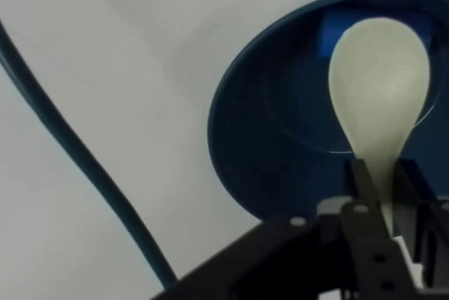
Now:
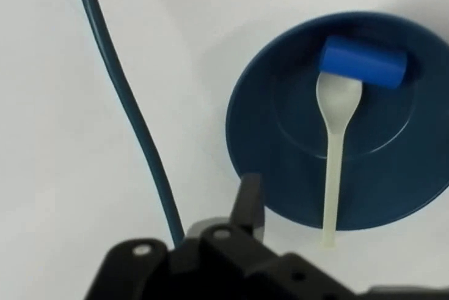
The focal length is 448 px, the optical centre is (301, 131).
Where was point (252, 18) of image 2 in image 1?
[224, 4]
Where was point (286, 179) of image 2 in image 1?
[296, 188]
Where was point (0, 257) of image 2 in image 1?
[10, 286]
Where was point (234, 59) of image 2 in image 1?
[212, 55]
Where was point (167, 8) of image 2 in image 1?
[115, 7]
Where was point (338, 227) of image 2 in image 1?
hidden
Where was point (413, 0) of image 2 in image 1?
out of view
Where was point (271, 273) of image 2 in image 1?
on the gripper
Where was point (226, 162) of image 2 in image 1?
hidden
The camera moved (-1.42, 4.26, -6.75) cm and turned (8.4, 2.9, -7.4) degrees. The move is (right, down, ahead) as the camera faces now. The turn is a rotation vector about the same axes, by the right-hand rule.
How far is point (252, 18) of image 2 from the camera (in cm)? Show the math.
Match in image 1: (224, 4)
Lens distortion: small
Without the rotation = (224, 4) rotated by (-8.4, -2.9, 7.4) degrees = (216, 62)
Disparity in y = 62 - 18 = 44 px
Pixels from centre = 62 - 131 = -69 px
Depth = (focal length * move down - pixels from centre * move ahead) / disparity = (448 * 4.26 - (-69) * (-6.75)) / 44 = (1908.48 - 465.75) / 44 = 1442.73 / 44 = 32.8 cm
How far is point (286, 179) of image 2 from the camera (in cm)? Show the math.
Match in image 1: (296, 188)
Lens distortion: small
Without the rotation = (296, 188) rotated by (-8.4, -2.9, 7.4) degrees = (261, 254)
Disparity in y = 254 - 179 = 75 px
Pixels from centre = 254 - 131 = 123 px
Depth = (focal length * move down - pixels from centre * move ahead) / disparity = (448 * 4.26 - 123 * (-6.75)) / 75 = (1908.48 - (-830.25)) / 75 = 2738.73 / 75 = 36.5 cm
